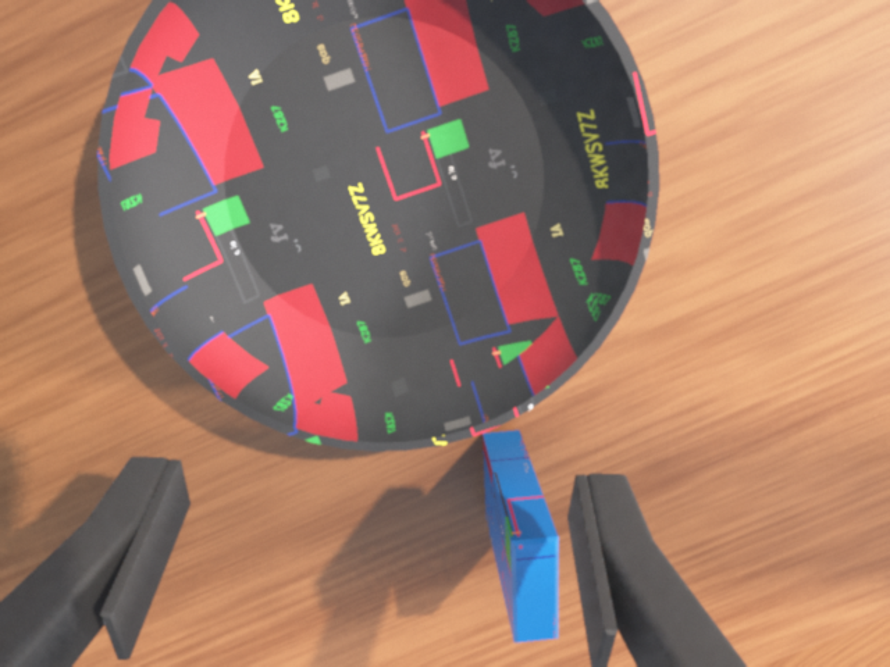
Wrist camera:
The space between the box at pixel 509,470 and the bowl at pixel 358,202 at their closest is 0.6 in.
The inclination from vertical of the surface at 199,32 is 41 degrees.
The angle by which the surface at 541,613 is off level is 0 degrees.
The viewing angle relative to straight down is 22 degrees.
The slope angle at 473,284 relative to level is 0 degrees.
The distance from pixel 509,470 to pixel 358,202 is 3.0 in.
